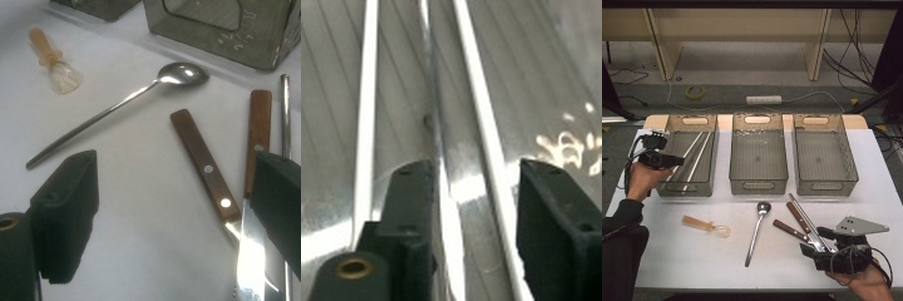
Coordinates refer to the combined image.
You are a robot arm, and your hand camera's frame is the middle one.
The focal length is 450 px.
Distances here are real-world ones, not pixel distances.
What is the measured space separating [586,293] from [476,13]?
0.156 metres

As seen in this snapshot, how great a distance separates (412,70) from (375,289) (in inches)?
5.22

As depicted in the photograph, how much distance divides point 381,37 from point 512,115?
64 millimetres

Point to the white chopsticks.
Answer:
[367,74]

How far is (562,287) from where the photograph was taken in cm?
7.7

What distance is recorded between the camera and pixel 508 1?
8.25 inches

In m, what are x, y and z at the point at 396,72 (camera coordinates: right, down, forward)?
(-0.023, -0.032, 0.184)

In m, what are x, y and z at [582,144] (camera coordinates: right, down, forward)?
(0.054, -0.002, 0.187)

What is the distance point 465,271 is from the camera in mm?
156

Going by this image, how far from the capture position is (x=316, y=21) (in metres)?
0.186

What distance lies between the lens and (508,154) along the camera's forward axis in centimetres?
17.8

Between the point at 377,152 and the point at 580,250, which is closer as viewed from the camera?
the point at 580,250

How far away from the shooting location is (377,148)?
16.9 centimetres

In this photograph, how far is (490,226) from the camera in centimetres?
16.5

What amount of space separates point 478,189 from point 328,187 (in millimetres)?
56

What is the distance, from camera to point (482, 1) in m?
0.207

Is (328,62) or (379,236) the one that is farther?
(328,62)

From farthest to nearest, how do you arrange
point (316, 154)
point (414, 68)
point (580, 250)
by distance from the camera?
1. point (414, 68)
2. point (316, 154)
3. point (580, 250)
